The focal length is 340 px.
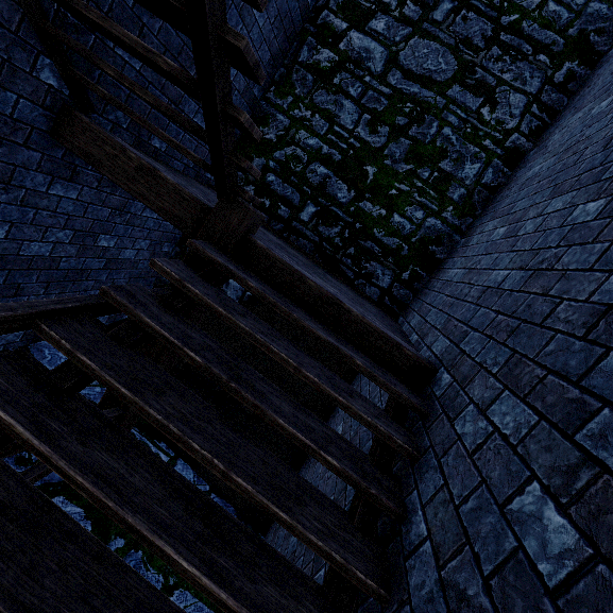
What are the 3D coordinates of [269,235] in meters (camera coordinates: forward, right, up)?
(4.80, -0.53, 1.00)

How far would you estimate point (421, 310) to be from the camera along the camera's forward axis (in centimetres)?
466

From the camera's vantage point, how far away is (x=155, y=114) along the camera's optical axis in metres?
3.99

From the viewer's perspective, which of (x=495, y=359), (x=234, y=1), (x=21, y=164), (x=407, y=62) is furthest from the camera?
(x=407, y=62)

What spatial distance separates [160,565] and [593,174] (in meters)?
4.98

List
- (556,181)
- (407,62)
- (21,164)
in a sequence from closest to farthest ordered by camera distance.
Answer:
(21,164) < (556,181) < (407,62)

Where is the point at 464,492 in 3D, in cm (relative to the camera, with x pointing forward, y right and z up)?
(157, 73, -86)

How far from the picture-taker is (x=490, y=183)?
211 inches

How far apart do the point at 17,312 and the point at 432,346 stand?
3109mm

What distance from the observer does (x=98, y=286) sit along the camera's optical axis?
500cm

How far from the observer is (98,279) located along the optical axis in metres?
4.92

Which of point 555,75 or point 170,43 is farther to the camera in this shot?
point 555,75

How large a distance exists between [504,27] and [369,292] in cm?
431

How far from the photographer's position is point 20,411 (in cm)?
141

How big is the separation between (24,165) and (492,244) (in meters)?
4.66

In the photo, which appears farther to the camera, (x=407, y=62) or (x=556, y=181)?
(x=407, y=62)

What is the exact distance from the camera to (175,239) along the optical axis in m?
6.11

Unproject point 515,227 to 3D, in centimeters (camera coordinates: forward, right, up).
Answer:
(342, 206, 77)

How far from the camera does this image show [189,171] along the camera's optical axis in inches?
206

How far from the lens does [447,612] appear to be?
4.06 feet

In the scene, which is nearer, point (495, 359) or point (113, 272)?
point (495, 359)

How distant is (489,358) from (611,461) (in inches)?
44.5

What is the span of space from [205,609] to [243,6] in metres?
6.54
